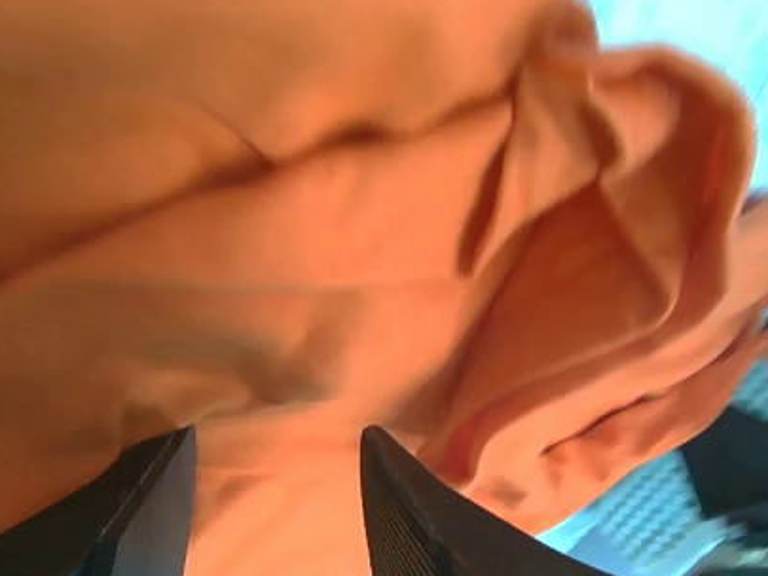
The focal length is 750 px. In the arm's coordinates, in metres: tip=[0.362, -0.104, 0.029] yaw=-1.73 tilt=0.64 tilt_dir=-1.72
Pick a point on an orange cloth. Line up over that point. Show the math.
Orange cloth: at (71, 173)
Where the gripper would land: (262, 426)
Offset right in the image ≈ -0.022 m
Offset up in the image ≈ 0.065 m
Image right, in the arm's axes = (cos(yaw), sin(yaw)) = (cos(-1.73), sin(-1.73)) = (-0.159, -0.987)
Image up, in the arm's axes = (-sin(yaw), cos(yaw)) = (0.987, -0.159)
Move = offset right × image right + offset up × image up = -0.022 × (-0.159, -0.987) + 0.065 × (0.987, -0.159) = (0.068, 0.011) m
Goal = tip + move = (0.362, -0.104) + (0.068, 0.011) = (0.430, -0.093) m
Distance to move = √(0.068² + 0.011²) = 0.069 m
Already lined up (within 0.02 m)? 0.069 ≥ 0.02, so no
